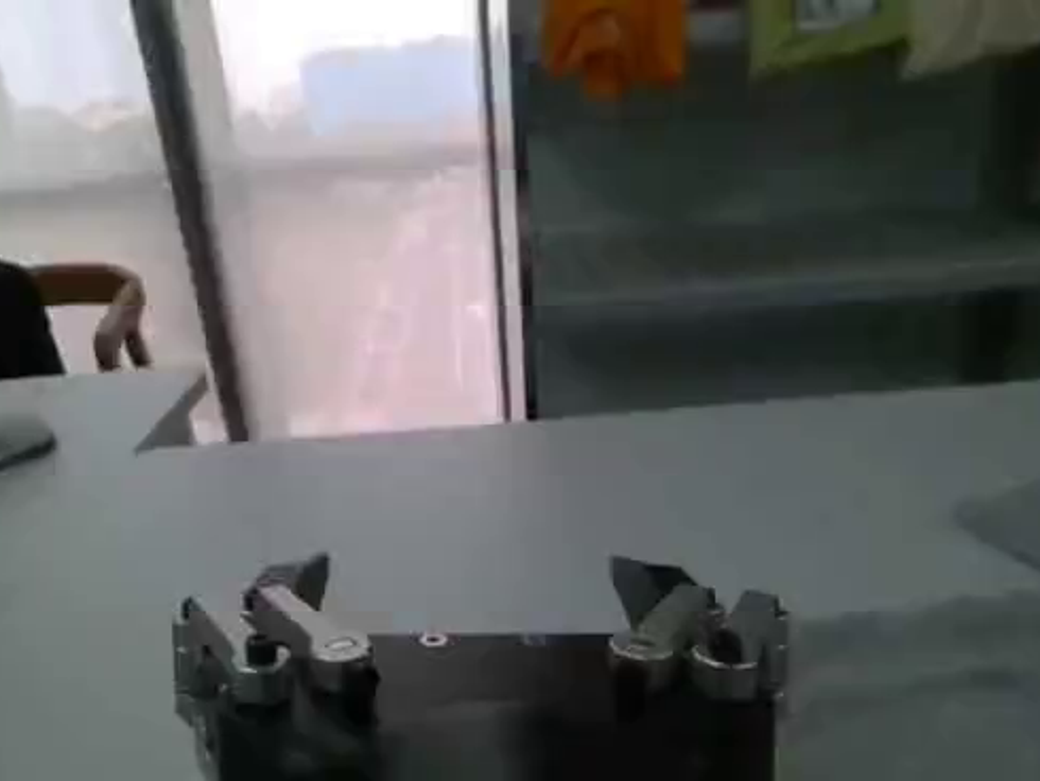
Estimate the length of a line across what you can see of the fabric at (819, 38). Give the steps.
Actual size ~ 18.7 cm
Edge pixels: (752, 38), (905, 38)
Apparent size = 905 - 752 = 153 px
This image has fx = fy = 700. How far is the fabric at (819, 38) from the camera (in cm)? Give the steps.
Distance = focal length * actual size / apparent size = 700 * 18.7 / 153 = 85.6 cm
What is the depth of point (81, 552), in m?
0.437
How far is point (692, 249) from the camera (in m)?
1.198
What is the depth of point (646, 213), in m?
1.347
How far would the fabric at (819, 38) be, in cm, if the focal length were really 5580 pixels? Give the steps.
Distance = focal length * actual size / apparent size = 5580 * 18.7 / 153 = 682.0 cm
